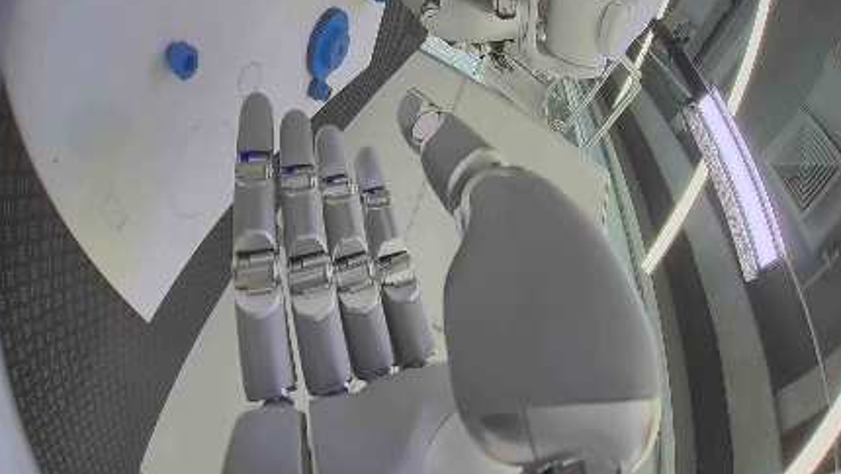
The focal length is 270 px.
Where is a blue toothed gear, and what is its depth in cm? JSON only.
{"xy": [327, 47], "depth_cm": 23.3}
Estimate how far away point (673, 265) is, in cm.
184.2
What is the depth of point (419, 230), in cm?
134.0
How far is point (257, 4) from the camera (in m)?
0.133
